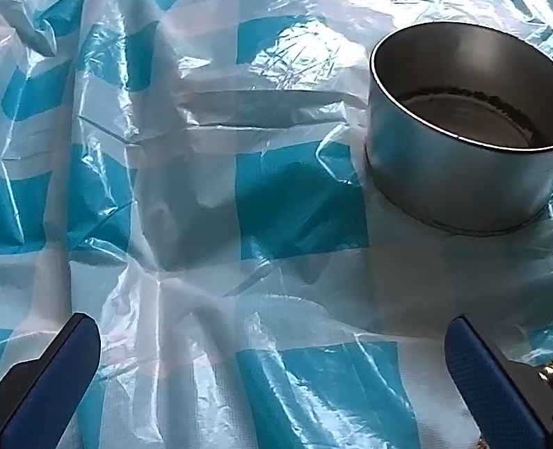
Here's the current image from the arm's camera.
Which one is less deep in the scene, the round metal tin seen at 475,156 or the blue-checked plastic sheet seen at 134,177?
the round metal tin
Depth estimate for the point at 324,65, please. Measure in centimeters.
23 centimetres
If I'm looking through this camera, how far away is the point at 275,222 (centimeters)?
19 centimetres
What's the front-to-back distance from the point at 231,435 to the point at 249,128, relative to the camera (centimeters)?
8 centimetres
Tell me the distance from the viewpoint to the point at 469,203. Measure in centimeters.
16 centimetres
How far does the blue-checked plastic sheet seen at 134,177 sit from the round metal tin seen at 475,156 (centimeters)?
15 centimetres
